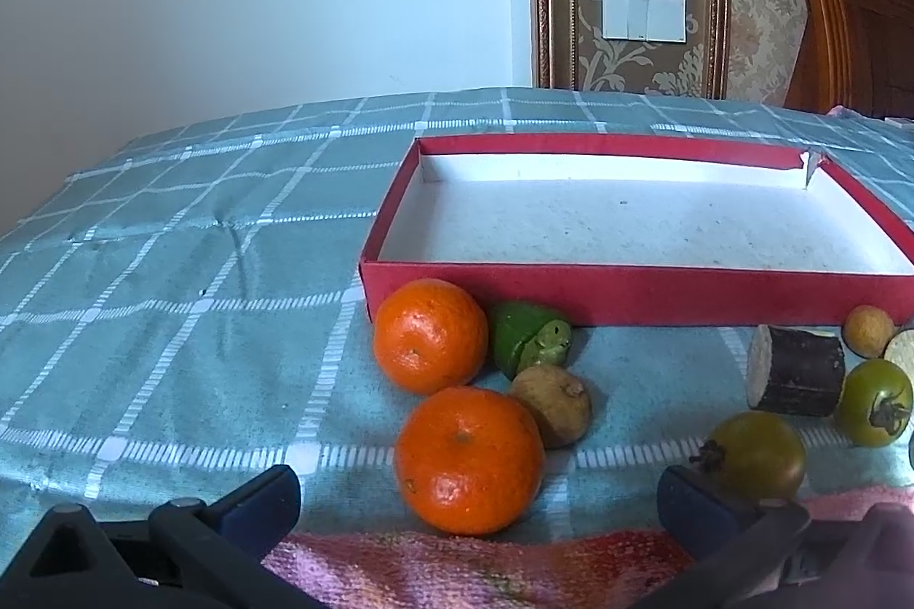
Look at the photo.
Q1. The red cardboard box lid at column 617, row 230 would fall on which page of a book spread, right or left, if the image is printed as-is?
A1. right

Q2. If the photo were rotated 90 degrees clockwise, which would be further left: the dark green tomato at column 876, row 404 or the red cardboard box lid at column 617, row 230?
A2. the dark green tomato

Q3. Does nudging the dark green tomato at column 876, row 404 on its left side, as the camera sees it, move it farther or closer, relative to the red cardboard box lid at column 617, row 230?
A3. farther

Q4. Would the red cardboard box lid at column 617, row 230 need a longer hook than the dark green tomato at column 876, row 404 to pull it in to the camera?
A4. yes

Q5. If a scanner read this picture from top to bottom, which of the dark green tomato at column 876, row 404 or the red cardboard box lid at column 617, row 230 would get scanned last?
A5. the dark green tomato

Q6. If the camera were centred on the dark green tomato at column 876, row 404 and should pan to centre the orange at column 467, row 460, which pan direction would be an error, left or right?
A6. right

